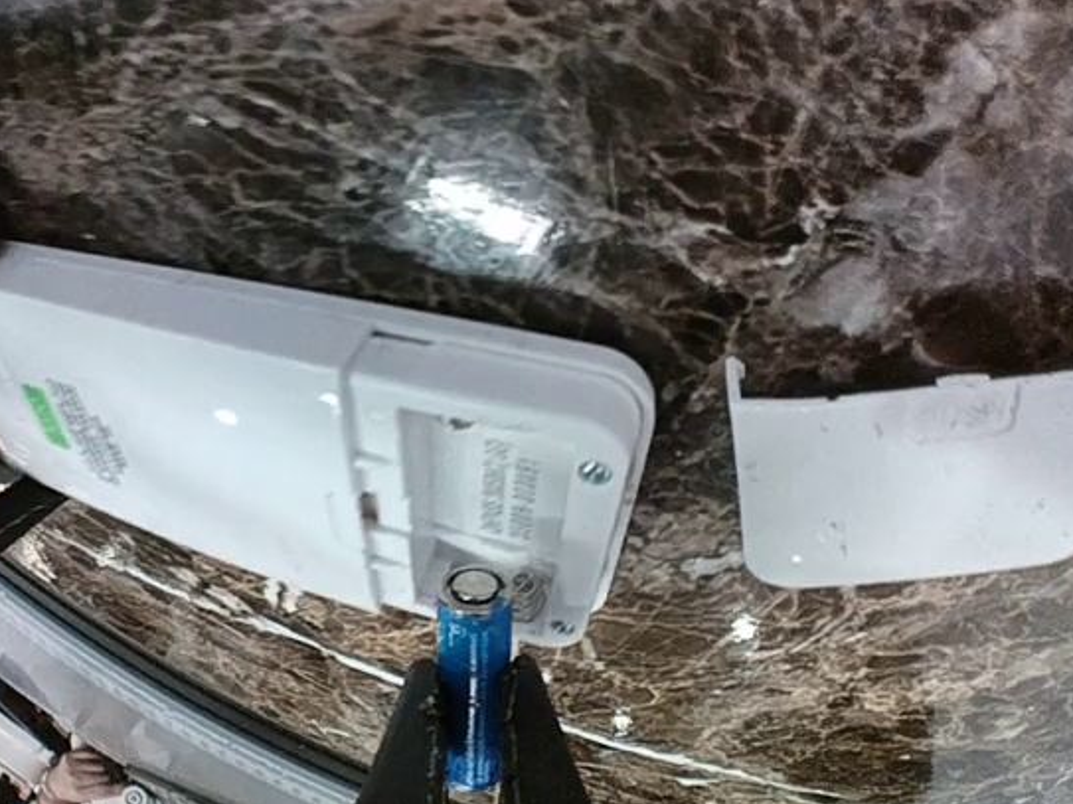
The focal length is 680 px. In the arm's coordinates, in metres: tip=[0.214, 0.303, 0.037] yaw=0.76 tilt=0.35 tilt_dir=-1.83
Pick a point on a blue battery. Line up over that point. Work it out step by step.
Blue battery: pixel (473, 656)
Spot straight below the gripper: (472, 684)
Offset right in the picture ≈ 0.001 m
Offset up in the picture ≈ 0.016 m
Picture right, in the arm's axes = (cos(yaw), sin(yaw)) = (cos(0.76), sin(0.76)) = (0.725, 0.689)
Picture up, in the arm's axes = (-sin(yaw), cos(yaw)) = (-0.689, 0.725)
Move = offset right × picture right + offset up × picture up = 0.001 × (0.725, 0.689) + 0.016 × (-0.689, 0.725) = (-0.010, 0.012) m
New position = tip + move = (0.214, 0.303) + (-0.010, 0.012) = (0.204, 0.315) m
Length of the move = √((-0.010)² + 0.012²) = 0.016 m
Lined up to begin with (within 0.02 m)? 0.016 < 0.02, so yes
